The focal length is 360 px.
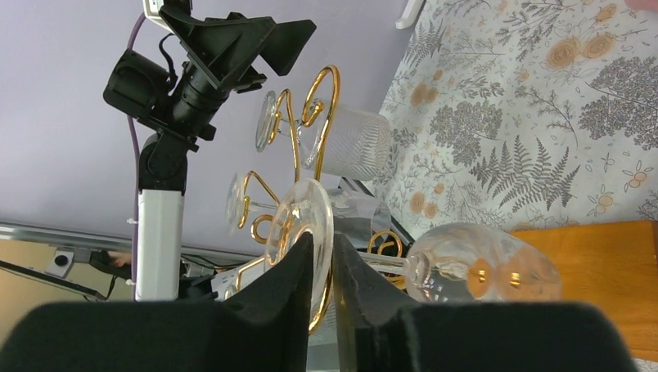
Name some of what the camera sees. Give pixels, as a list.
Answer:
- wine glass [303, 212]

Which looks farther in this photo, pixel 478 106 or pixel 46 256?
pixel 46 256

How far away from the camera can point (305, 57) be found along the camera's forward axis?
763mm

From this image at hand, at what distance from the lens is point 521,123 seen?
478mm

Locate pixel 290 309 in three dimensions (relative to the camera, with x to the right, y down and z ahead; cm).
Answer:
(-0.8, 2.5, 7.2)

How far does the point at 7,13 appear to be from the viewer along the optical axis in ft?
1.96

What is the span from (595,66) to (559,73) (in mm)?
42

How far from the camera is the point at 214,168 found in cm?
80.2

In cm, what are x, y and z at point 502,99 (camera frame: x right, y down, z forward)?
(25.2, -12.6, 51.5)

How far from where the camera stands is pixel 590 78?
0.41m

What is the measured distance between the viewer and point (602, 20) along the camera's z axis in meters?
0.41

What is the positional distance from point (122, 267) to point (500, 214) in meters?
0.80

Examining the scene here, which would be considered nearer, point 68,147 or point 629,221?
point 629,221

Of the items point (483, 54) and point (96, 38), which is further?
point (96, 38)

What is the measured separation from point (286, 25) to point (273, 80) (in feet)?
1.16

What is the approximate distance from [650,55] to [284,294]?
0.47 metres

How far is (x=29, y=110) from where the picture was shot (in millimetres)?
661

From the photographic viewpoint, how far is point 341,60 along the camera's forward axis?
789 mm
